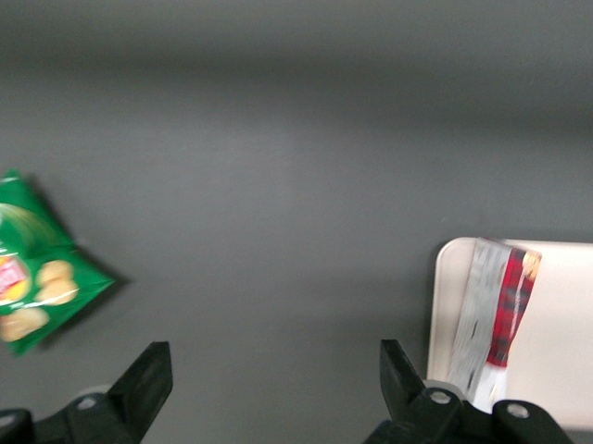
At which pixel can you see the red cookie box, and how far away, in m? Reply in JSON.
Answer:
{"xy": [504, 305], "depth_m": 0.427}

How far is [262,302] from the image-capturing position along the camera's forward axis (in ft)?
1.689

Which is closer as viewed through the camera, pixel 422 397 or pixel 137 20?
pixel 422 397

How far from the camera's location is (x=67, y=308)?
0.496 meters

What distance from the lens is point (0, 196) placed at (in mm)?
484

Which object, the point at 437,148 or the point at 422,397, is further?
the point at 437,148

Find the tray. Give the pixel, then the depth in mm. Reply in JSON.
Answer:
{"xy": [560, 333], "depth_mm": 508}

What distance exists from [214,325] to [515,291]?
15.50 inches

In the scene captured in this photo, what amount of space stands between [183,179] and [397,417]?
0.445 metres

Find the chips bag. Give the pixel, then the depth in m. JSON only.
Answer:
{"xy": [32, 277], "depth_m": 0.477}

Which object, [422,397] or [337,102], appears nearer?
[422,397]

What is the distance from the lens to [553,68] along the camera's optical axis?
48.6 centimetres

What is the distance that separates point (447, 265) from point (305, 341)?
227 mm

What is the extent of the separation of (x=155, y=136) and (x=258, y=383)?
382mm

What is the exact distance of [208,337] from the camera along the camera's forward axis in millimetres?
515

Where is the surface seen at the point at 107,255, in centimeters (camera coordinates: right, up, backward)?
(-27.0, -4.1, -50.3)

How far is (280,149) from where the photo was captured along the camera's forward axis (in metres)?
0.492

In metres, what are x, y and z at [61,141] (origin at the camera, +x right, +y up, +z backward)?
(-0.328, 0.117, -0.492)

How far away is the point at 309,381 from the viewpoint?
52.3 cm

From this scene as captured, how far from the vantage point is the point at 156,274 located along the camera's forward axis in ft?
1.658
